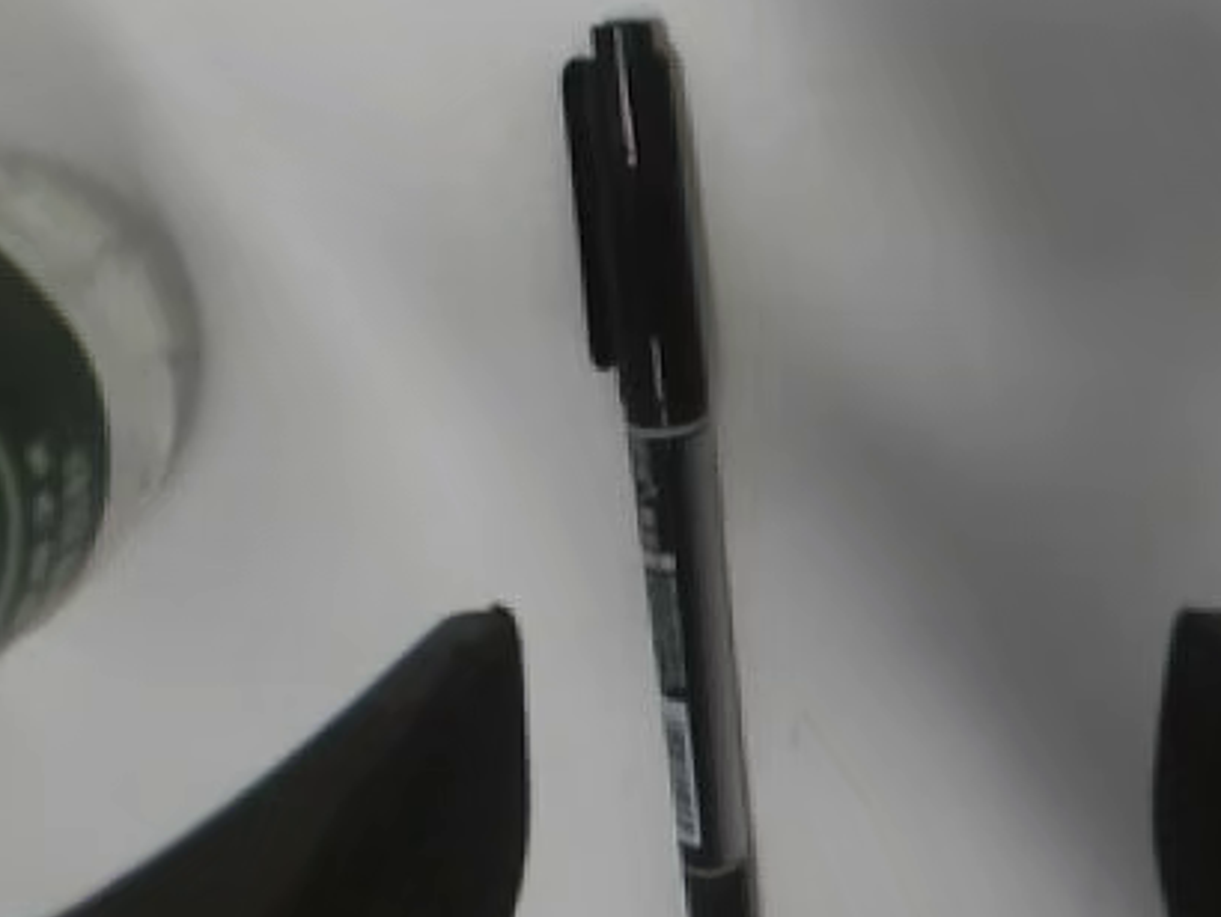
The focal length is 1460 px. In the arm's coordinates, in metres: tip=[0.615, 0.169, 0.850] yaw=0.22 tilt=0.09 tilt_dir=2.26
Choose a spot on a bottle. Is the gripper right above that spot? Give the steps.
Bottle: at (22, 311)
Spot straight below the gripper: (851, 419)
Offset right in the picture ≈ -0.085 m
Offset up in the picture ≈ 0.022 m
Picture right, in the arm's axes = (cos(yaw), sin(yaw)) = (cos(0.22), sin(0.22)) = (0.976, 0.218)
Picture up, in the arm's axes = (-sin(yaw), cos(yaw)) = (-0.218, 0.976)
Move = offset right · picture right + offset up · picture up = -0.085 · (0.976, 0.218) + 0.022 · (-0.218, 0.976) = (-0.088, 0.003) m
Target = tip + move = (0.615, 0.169) + (-0.088, 0.003) = (0.527, 0.172) m
Distance to move = √((-0.088)² + 0.003²) = 0.088 m
Lined up (within 0.02 m)? 0.088 ≥ 0.02, so no
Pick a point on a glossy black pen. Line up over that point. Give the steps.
Glossy black pen: at (632, 162)
Spot straight below the gripper: (851, 419)
Offset right in the picture ≈ -0.025 m
Offset up in the picture ≈ 0.035 m
Picture right, in the arm's axes = (cos(yaw), sin(yaw)) = (cos(0.22), sin(0.22)) = (0.976, 0.218)
Picture up, in the arm's axes = (-sin(yaw), cos(yaw)) = (-0.218, 0.976)
Move = offset right · picture right + offset up · picture up = -0.025 · (0.976, 0.218) + 0.035 · (-0.218, 0.976) = (-0.032, 0.029) m
Target = tip + move = (0.615, 0.169) + (-0.032, 0.029) = (0.583, 0.198) m
Distance to move = √((-0.032)² + 0.029²) = 0.043 m
Lined up already (within 0.02 m)? 0.043 ≥ 0.02, so no
